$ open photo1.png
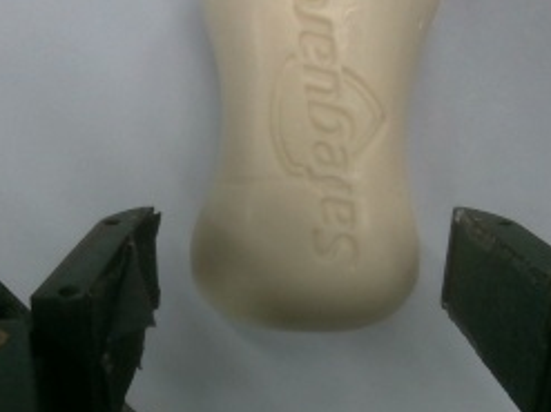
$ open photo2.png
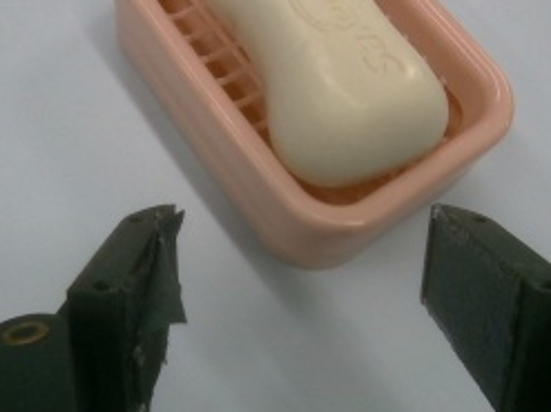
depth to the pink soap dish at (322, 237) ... 5.0 inches
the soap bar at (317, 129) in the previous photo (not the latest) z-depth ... 4.0 inches
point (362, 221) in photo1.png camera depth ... 4.1 inches
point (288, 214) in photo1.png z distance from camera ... 4.1 inches
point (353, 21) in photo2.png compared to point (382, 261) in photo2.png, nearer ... point (353, 21) in photo2.png
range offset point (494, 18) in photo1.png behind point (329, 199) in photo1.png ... 0.8 inches
